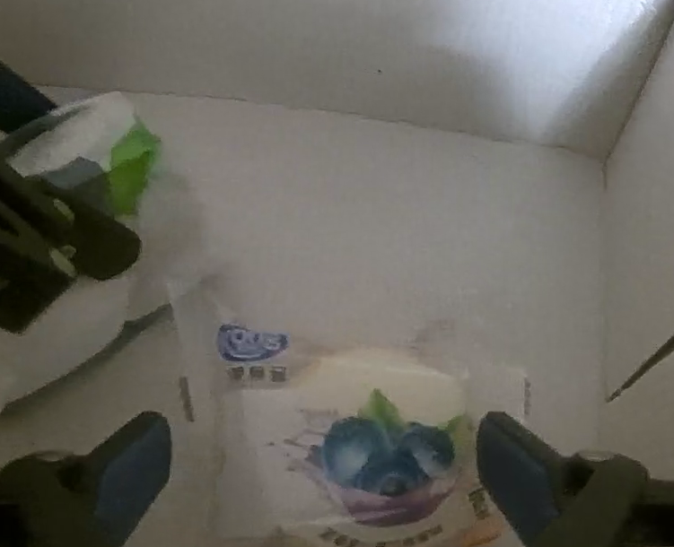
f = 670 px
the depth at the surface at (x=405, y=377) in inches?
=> 6.0
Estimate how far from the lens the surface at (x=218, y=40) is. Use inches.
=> 8.9
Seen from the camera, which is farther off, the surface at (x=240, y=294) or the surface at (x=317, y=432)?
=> surface at (x=240, y=294)
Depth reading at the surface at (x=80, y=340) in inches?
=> 7.1
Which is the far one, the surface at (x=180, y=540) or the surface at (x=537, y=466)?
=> surface at (x=180, y=540)
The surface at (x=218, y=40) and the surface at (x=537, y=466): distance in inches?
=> 7.3
